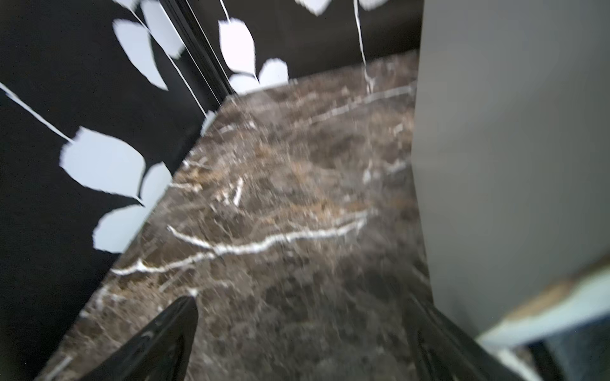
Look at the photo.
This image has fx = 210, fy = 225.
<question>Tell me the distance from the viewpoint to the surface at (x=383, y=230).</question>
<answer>Around 17.5 cm</answer>
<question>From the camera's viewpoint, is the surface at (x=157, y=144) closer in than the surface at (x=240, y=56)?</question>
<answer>Yes</answer>
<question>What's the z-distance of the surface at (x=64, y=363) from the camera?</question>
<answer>Around 18.9 cm</answer>
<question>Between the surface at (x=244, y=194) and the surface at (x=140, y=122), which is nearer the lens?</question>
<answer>The surface at (x=244, y=194)</answer>
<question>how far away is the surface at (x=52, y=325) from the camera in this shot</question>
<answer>Around 22.5 cm</answer>
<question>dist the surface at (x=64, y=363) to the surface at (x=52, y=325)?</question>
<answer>Around 6.3 cm</answer>
